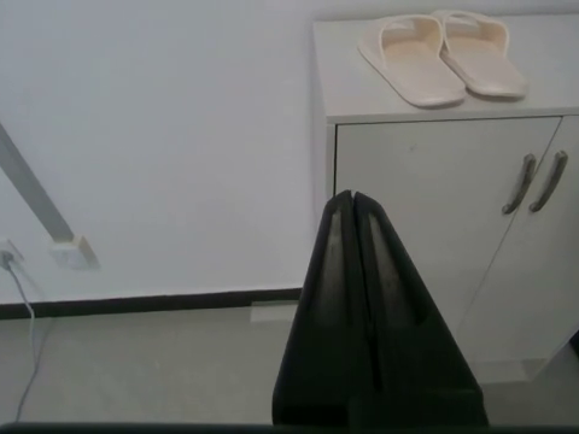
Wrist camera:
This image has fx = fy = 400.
- which farther point 491,183 vs point 150,297: Point 150,297
- distance from camera to point 281,194: 875 millimeters
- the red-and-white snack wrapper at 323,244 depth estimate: No red-and-white snack wrapper in view
- cream slippers position in the image: 443,54
